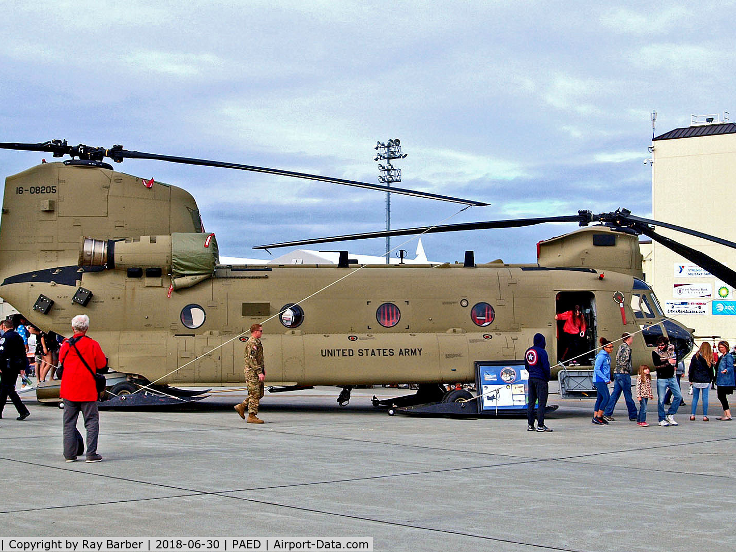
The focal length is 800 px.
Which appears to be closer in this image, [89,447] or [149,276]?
[89,447]

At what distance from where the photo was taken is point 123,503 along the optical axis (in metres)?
6.99

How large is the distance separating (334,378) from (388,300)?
6.95 feet

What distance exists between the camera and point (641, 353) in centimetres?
1826

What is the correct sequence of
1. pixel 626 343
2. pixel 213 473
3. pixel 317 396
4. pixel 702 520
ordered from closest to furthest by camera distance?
pixel 702 520 < pixel 213 473 < pixel 626 343 < pixel 317 396

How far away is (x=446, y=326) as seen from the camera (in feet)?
58.1

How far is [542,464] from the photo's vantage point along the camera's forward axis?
1016cm

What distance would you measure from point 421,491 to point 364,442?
4.09 metres

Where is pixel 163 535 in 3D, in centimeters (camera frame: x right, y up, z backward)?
(-151, -192, -589)

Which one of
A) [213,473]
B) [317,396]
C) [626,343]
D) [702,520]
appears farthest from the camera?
[317,396]

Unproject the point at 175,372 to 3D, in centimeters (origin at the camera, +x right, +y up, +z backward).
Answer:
(-409, -204, -1690)

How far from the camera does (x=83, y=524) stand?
6.12 metres

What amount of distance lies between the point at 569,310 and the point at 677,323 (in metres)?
2.99

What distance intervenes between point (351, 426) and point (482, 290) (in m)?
5.10

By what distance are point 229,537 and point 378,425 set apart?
9058 millimetres

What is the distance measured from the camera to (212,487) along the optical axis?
7932mm

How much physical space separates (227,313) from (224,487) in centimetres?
962

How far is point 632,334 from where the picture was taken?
59.9ft

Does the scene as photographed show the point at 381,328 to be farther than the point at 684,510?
Yes

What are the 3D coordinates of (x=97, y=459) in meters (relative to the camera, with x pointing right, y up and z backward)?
(-3.24, -2.19, -9.48)

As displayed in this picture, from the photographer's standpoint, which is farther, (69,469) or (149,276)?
(149,276)

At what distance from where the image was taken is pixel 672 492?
27.4ft

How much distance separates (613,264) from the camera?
19.1 m
